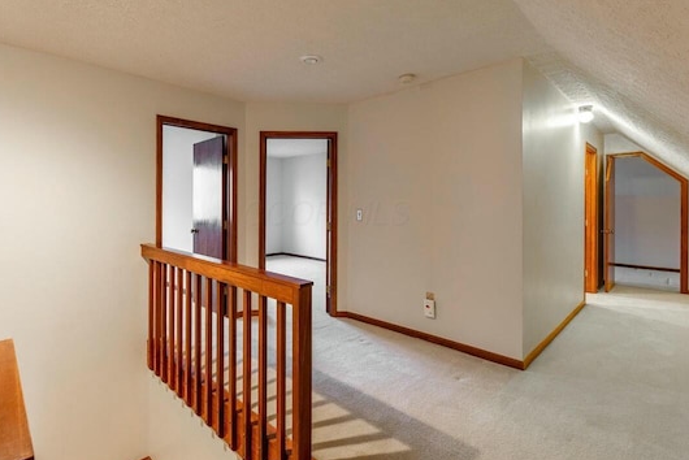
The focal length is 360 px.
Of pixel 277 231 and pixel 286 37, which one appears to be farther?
pixel 277 231

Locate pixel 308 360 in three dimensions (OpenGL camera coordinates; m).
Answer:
(-0.16, -0.57, -1.62)

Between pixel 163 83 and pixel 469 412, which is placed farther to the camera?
pixel 163 83

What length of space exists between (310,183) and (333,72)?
17.8 feet

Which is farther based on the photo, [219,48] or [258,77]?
[258,77]

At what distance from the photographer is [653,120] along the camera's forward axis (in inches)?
107

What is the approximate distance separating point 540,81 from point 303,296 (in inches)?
103

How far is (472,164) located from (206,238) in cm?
279

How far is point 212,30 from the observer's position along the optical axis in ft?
6.82

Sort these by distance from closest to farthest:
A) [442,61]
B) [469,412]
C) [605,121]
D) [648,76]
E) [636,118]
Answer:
[648,76] < [469,412] < [442,61] < [636,118] < [605,121]

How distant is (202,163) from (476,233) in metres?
2.99

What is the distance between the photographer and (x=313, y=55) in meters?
2.47

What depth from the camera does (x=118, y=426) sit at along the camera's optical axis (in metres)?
2.84

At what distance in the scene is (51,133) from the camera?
2.41 meters

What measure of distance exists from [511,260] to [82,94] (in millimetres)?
3368

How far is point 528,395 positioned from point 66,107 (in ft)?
12.0

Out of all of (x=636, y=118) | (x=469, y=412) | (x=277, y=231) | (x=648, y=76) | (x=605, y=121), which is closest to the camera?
(x=648, y=76)

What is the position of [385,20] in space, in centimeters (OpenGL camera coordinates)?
(23, 118, -199)

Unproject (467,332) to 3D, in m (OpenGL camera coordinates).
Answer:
(0.96, -0.80, -2.96)

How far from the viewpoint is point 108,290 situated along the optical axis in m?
2.72

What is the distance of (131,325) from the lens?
2862mm

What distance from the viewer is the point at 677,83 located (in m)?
1.58

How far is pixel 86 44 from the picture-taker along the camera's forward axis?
88.0 inches
